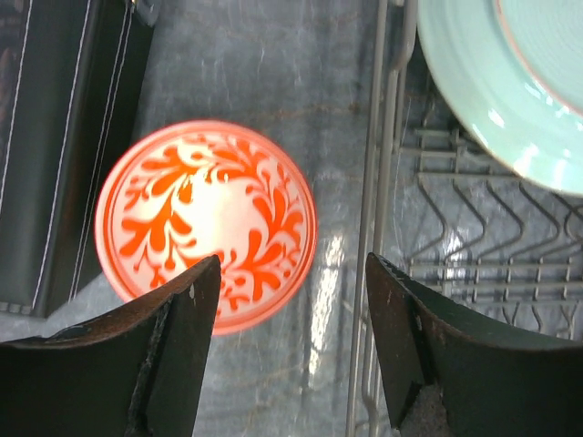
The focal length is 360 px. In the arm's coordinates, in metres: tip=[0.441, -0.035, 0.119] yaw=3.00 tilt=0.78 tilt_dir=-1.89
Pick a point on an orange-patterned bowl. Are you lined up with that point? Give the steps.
Orange-patterned bowl: at (203, 188)
Going straight down, the gripper lands at: (273, 236)
Error right in the image: about -0.043 m
Error up in the image: about 0.030 m
Image right, in the arm's axes = (cos(yaw), sin(yaw)) = (cos(3.00), sin(3.00)) = (-0.990, 0.141)
Image up, in the arm's axes = (-sin(yaw), cos(yaw)) = (-0.141, -0.990)
Move = error right * image right + error up * image up = -0.043 * (-0.990, 0.141) + 0.030 * (-0.141, -0.990) = (0.038, -0.036) m
Goal = tip + move = (0.441, -0.035) + (0.038, -0.036) = (0.479, -0.071) m
Length of the move = sqrt(0.038^2 + (-0.036)^2) = 0.052 m
Lined up (within 0.02 m)? 0.052 >= 0.02, so no
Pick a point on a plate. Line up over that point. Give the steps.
Plate: at (526, 127)
Going straight down, the gripper lands at: (273, 236)
Error right in the image: about 0.130 m
Error up in the image: about 0.062 m
Image right, in the arm's axes = (cos(yaw), sin(yaw)) = (cos(3.00), sin(3.00)) = (-0.990, 0.141)
Image up, in the arm's axes = (-sin(yaw), cos(yaw)) = (-0.141, -0.990)
Move = error right * image right + error up * image up = 0.130 * (-0.990, 0.141) + 0.062 * (-0.141, -0.990) = (-0.137, -0.043) m
Goal = tip + move = (0.441, -0.035) + (-0.137, -0.043) = (0.304, -0.078) m
Length of the move = sqrt((-0.137)^2 + (-0.043)^2) = 0.144 m
Already lined up (within 0.02 m)? 0.144 >= 0.02, so no
